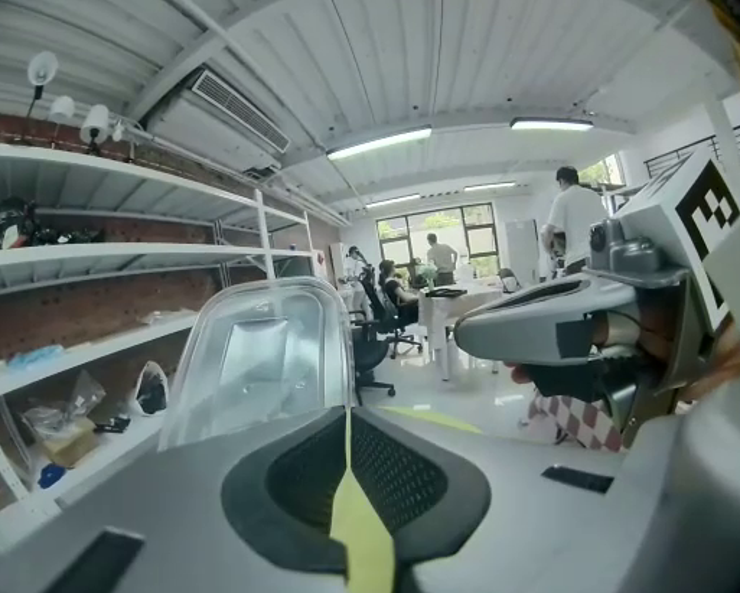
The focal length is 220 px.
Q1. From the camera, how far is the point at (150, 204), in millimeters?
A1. 1006

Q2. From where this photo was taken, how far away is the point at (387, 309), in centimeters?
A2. 283.7

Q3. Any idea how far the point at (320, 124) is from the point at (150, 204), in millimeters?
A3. 2005

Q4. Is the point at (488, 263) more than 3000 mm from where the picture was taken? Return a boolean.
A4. true

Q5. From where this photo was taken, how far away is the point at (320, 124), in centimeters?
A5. 214.1

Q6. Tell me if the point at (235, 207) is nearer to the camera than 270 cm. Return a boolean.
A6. true

